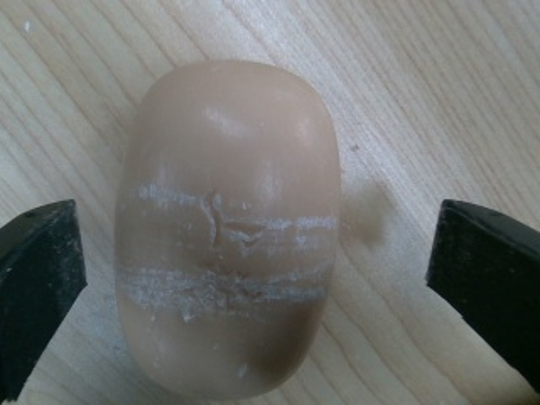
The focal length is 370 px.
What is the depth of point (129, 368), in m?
0.12
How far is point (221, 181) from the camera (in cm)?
7.5
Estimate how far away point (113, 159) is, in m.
0.11
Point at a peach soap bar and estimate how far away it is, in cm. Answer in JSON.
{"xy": [230, 196], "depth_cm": 7.5}
